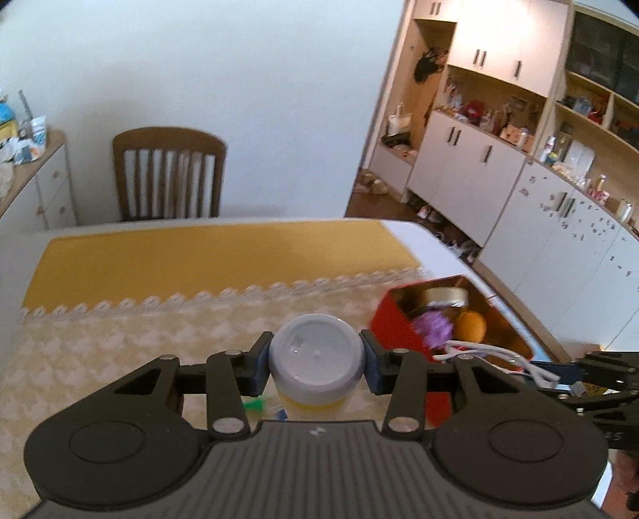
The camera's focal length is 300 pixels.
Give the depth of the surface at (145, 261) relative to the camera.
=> 15.6 inches.
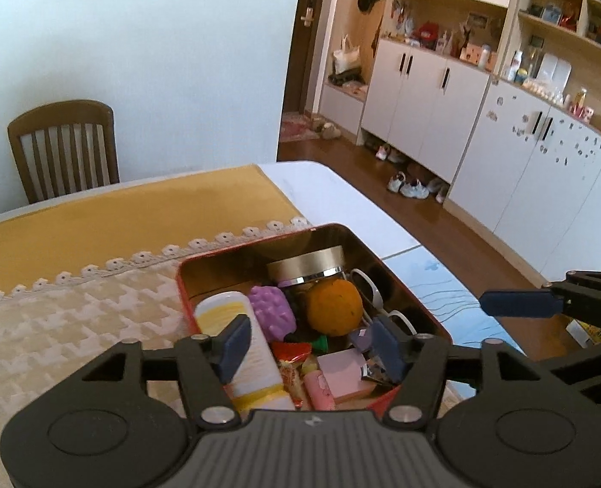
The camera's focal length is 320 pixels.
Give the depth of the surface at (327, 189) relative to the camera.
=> 20.6 inches.
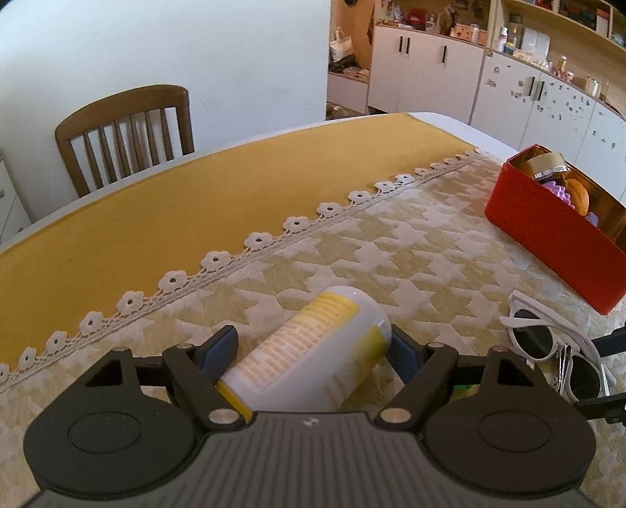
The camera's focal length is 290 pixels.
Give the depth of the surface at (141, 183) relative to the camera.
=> 11.0 inches.
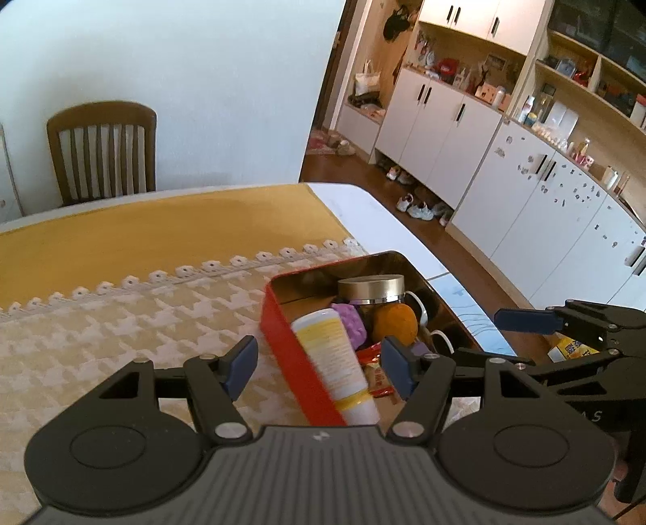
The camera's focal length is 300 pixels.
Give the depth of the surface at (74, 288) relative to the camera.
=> 10.9 inches.
